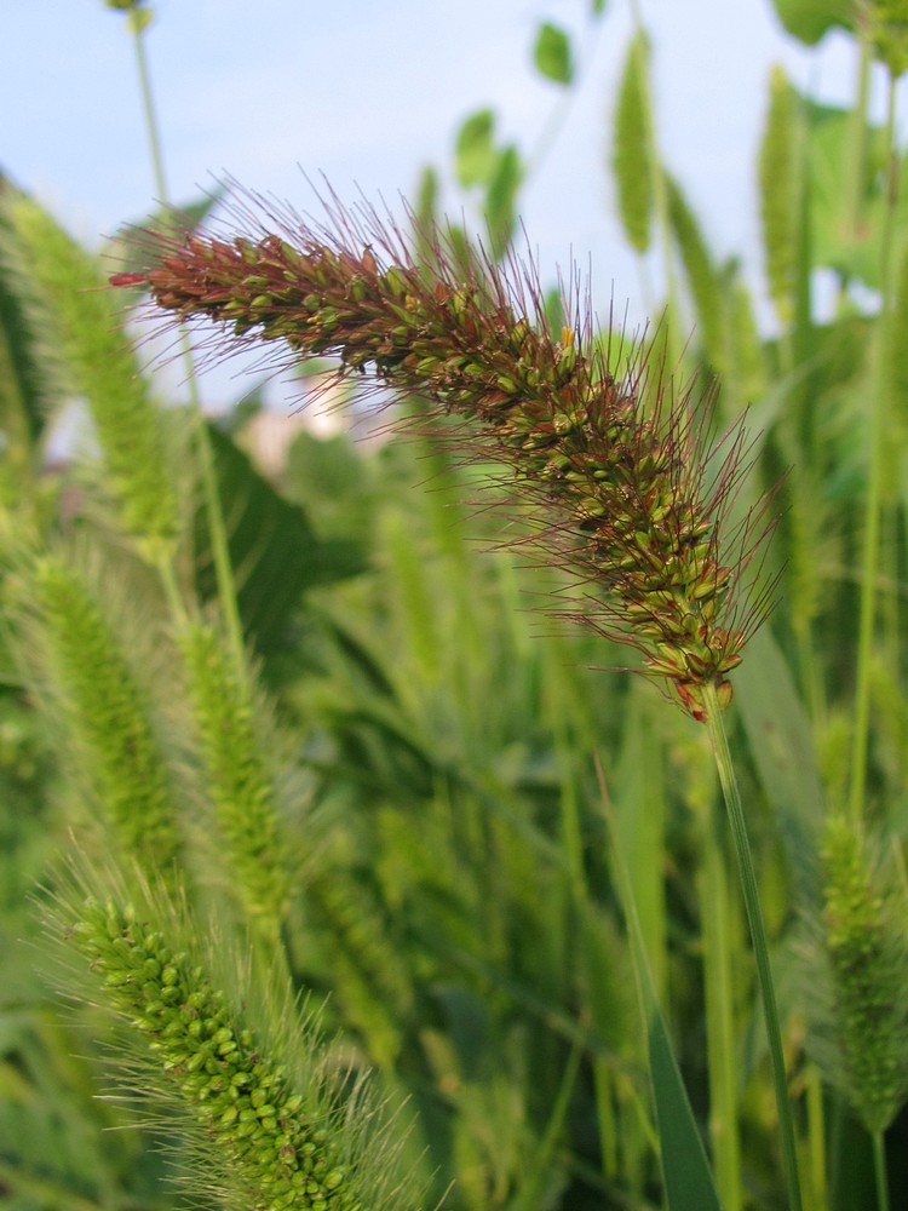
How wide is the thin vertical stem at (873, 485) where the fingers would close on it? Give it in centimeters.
0.2 cm
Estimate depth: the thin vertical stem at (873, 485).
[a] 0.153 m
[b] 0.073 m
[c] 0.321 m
c
